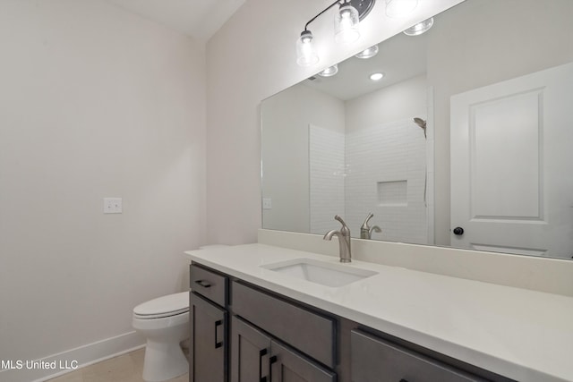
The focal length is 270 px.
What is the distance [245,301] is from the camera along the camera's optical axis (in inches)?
40.5

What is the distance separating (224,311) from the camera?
115cm

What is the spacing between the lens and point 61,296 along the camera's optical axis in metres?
1.84

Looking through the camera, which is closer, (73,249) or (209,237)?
(73,249)

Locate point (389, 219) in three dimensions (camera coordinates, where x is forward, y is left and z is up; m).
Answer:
(1.21, -0.46, -0.13)

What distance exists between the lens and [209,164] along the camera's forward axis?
256 cm

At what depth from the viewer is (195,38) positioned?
2531mm

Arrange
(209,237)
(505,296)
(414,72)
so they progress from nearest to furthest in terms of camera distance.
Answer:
(505,296) → (414,72) → (209,237)

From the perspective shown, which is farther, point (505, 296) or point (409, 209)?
point (409, 209)

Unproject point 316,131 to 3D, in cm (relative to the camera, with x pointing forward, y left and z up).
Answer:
(156, -17, 34)

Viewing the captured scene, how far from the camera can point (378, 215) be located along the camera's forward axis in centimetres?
125

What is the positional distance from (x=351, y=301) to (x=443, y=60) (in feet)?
3.20

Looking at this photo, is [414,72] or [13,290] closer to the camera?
[414,72]

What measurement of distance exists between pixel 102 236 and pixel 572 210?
8.29 ft

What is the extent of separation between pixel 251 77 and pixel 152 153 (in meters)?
1.04

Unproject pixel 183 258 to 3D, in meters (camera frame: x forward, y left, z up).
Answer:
(2.42, 0.92, -0.60)

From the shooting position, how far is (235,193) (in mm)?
2188

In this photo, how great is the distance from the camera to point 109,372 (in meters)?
1.81

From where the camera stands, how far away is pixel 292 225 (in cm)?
168

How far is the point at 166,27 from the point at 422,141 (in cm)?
236

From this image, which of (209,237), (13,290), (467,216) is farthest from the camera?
(209,237)

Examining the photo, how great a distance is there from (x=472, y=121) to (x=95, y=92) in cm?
238

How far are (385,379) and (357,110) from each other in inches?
44.0
